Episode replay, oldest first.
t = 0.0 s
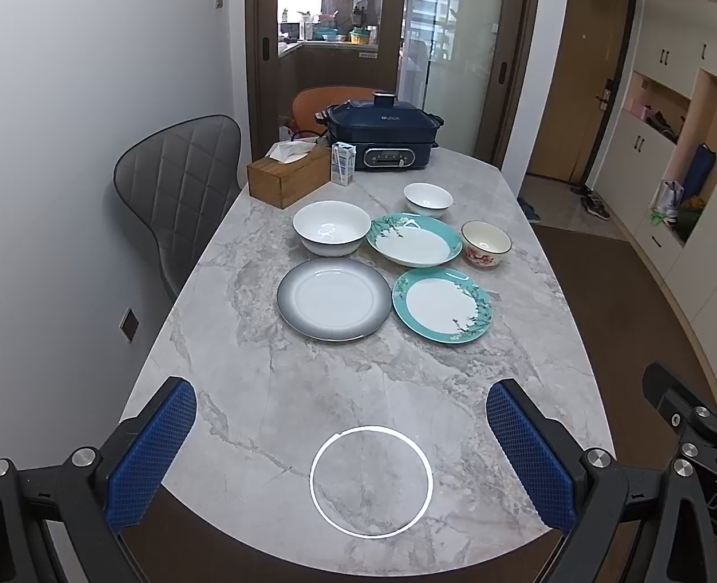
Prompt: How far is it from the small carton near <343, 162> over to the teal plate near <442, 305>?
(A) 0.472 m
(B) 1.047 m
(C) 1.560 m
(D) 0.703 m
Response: (A)

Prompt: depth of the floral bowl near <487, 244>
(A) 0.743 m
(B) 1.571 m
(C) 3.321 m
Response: (A)

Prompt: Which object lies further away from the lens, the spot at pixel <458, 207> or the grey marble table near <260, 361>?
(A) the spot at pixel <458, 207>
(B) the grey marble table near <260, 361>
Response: (A)

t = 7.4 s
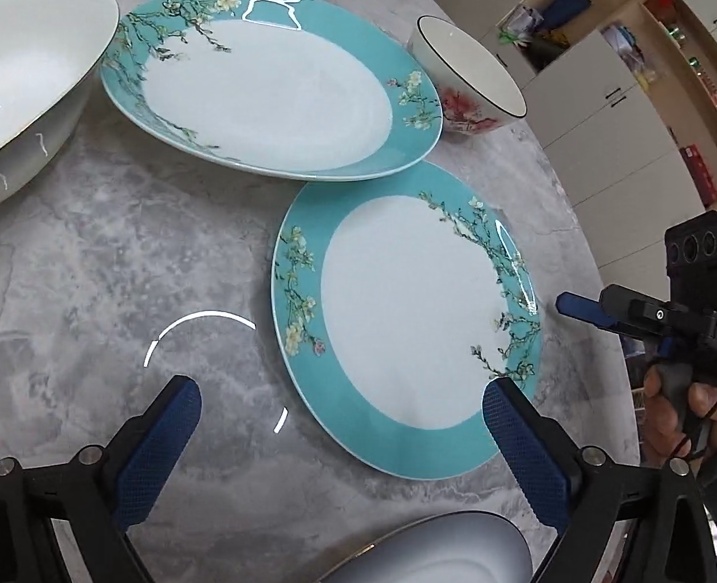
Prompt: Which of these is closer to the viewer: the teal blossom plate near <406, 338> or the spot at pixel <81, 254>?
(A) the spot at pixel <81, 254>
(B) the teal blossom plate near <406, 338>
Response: (A)

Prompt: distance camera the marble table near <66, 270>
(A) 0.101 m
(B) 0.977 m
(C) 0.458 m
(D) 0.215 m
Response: (A)

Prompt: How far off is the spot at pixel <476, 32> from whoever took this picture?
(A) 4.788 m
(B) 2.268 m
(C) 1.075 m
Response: (B)

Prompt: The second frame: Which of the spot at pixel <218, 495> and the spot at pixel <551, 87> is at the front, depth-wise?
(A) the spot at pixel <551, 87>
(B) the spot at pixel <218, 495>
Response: (B)

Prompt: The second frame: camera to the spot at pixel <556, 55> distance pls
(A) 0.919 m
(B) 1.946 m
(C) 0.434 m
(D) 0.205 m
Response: (B)

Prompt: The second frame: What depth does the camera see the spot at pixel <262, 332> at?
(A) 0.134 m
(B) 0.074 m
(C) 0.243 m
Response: (A)

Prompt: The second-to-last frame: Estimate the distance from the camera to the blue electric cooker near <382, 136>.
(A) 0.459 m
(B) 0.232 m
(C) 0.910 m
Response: (C)

